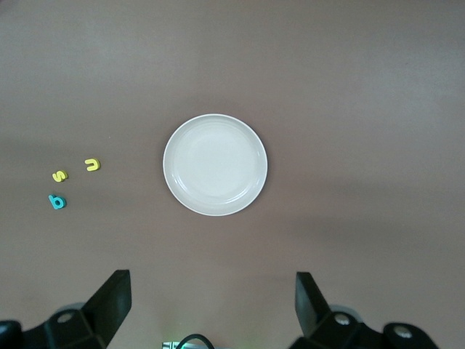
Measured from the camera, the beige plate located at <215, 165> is 553 mm away.
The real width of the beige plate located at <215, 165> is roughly 201 mm.
